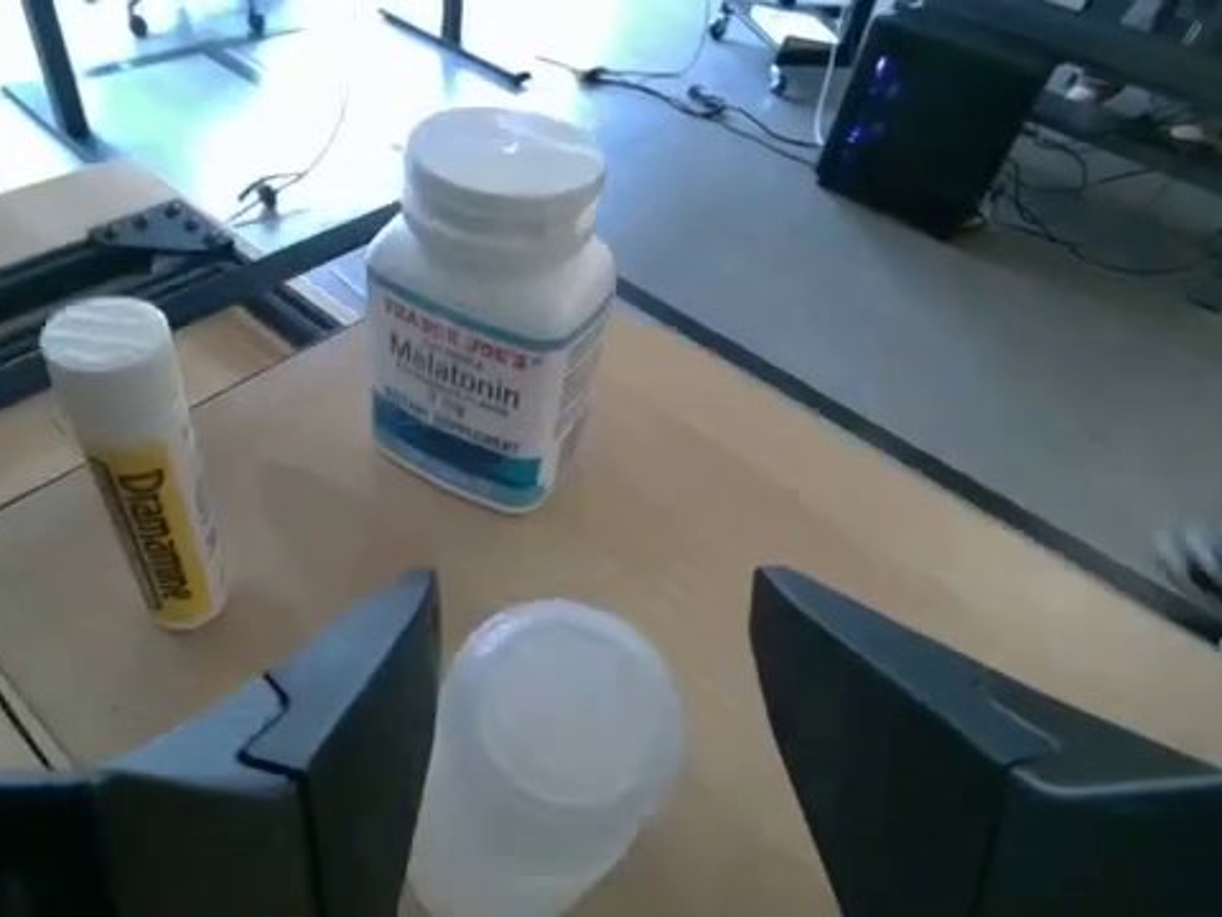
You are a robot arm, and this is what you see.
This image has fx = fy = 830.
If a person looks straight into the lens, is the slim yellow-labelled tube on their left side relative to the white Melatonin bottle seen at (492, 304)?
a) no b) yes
a)
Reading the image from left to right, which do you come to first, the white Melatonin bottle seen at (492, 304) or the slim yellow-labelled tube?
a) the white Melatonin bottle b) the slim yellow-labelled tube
b)
